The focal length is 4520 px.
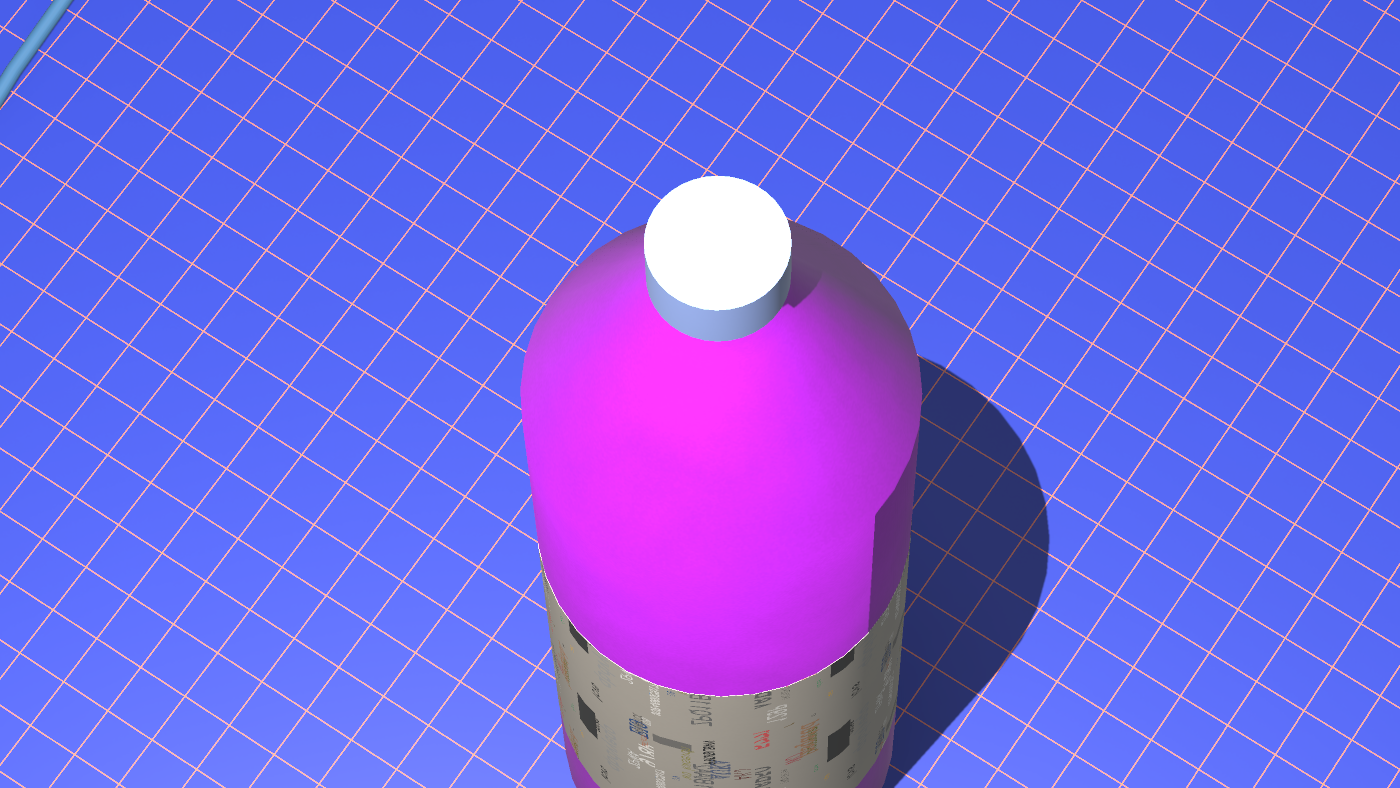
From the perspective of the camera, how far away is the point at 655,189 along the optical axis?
1264mm

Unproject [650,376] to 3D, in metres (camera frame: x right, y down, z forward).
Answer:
(-0.010, -0.004, 0.942)

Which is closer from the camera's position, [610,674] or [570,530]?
[570,530]

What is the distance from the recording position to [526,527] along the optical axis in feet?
4.022

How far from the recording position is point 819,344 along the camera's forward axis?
3.109 ft

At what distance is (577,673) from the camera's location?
1084 millimetres

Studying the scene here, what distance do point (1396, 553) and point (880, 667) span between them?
0.648 ft

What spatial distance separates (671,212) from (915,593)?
0.318 meters

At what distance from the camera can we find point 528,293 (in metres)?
1.252

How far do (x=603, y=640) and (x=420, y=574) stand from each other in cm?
19.2

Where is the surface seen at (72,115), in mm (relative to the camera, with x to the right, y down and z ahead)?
(-177, -79, 1275)

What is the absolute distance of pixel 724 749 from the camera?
1079mm

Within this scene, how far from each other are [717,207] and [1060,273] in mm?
347

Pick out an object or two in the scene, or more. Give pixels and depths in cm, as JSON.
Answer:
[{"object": "bottle", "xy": [723, 500], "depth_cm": 95.7}]

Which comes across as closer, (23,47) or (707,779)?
(707,779)

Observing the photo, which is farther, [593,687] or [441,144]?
[441,144]

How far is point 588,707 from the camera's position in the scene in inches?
43.26

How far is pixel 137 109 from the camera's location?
4.186 ft
